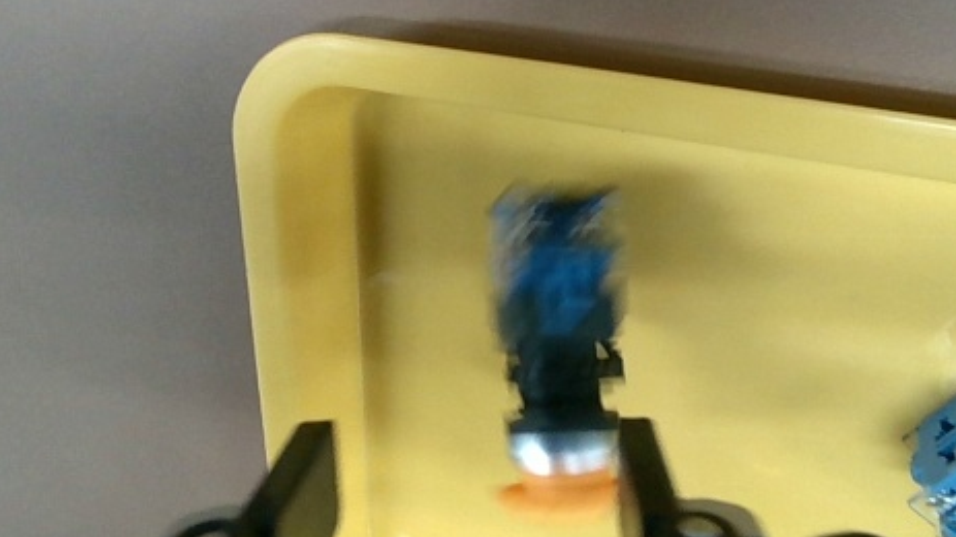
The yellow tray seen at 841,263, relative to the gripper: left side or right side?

Right.

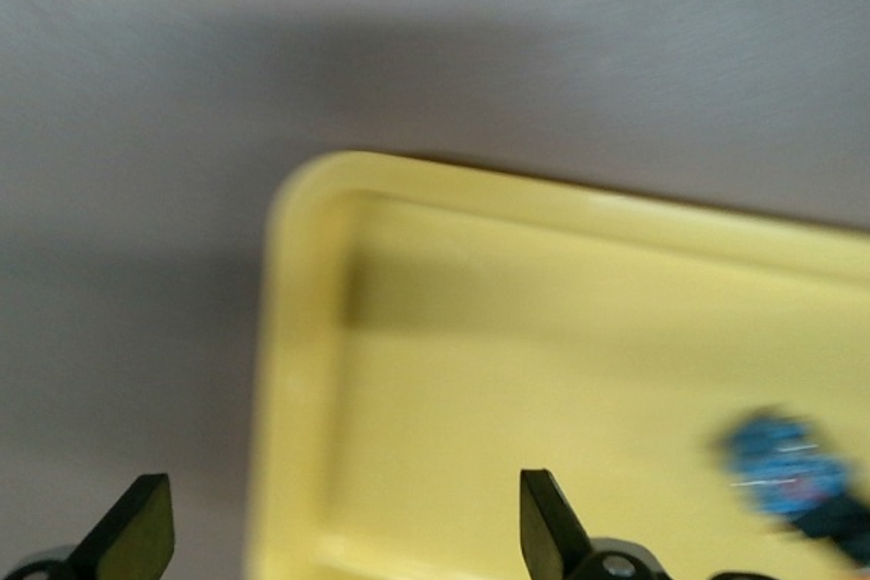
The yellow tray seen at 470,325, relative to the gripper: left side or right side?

Right.

